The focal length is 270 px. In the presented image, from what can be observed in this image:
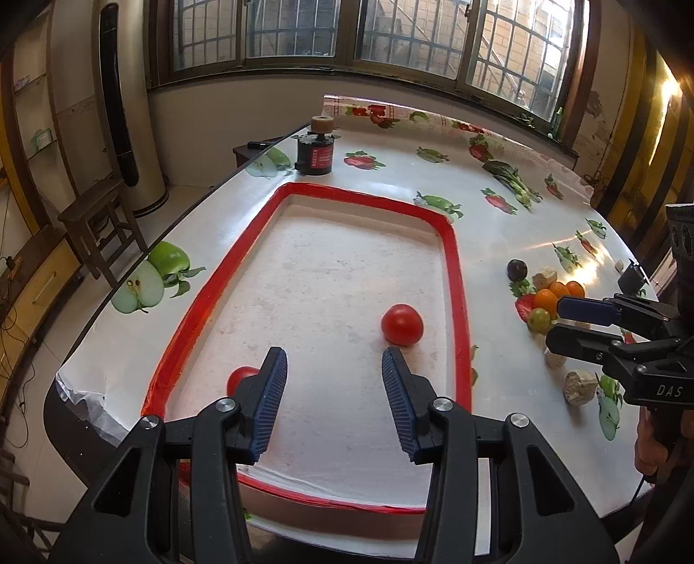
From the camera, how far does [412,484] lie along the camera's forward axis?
0.446ft

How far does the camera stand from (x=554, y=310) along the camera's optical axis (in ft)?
0.733

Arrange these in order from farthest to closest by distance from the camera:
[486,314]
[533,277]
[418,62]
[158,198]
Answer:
[158,198] → [418,62] → [533,277] → [486,314]

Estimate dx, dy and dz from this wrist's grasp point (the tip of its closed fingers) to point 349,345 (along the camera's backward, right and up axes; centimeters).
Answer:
(-7.5, 1.3, -1.3)

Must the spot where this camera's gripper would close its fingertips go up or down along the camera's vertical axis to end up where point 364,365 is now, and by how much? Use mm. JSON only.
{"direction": "down", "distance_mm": 27}

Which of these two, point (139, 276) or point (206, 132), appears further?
point (206, 132)

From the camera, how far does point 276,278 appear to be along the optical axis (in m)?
0.245

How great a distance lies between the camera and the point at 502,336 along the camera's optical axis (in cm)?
22.3

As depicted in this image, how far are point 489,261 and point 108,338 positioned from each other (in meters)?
0.418

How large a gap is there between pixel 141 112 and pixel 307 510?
2038 millimetres

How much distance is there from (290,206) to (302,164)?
101 millimetres

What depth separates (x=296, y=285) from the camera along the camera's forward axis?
241 mm

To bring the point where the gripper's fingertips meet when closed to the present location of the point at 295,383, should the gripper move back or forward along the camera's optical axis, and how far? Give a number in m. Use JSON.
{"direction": "forward", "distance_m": 0.050}

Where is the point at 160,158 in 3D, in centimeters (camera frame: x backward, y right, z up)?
(-160.6, -135.9, 99.1)

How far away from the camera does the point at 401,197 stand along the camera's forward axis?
0.373 m

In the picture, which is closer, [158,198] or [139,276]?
[139,276]

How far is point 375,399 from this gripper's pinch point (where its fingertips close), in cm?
7.3

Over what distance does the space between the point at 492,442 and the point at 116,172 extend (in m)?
2.095

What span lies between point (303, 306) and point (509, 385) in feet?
0.655

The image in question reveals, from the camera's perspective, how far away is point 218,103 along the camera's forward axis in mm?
1265

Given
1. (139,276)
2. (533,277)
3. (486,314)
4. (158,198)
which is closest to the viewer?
(139,276)

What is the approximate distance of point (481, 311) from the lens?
24.2 centimetres

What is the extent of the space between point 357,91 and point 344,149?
97.1cm

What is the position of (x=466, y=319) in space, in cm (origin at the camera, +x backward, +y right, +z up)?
(-19.8, 10.9, -2.8)

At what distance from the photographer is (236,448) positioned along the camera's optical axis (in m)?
0.062

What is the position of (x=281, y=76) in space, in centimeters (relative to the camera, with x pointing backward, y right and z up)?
(-111.7, -28.2, 113.7)

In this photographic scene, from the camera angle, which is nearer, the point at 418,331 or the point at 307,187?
the point at 418,331
